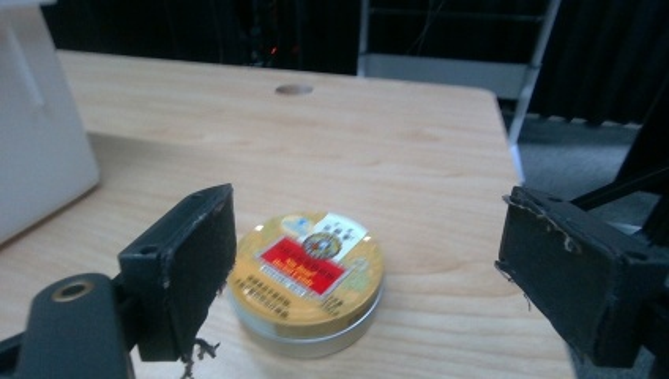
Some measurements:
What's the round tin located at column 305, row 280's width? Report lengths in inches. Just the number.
2.5
